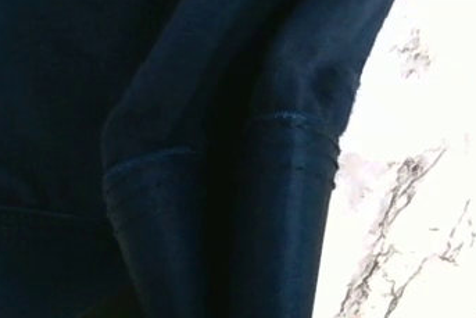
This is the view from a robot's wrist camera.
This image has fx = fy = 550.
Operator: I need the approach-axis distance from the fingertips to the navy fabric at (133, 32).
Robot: About 3 cm.
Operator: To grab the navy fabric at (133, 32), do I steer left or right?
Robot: Pretty sure it's left.
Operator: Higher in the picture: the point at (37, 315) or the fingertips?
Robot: The fingertips are higher in the picture.
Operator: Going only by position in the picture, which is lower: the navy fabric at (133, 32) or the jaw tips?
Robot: The jaw tips are lower in the picture.
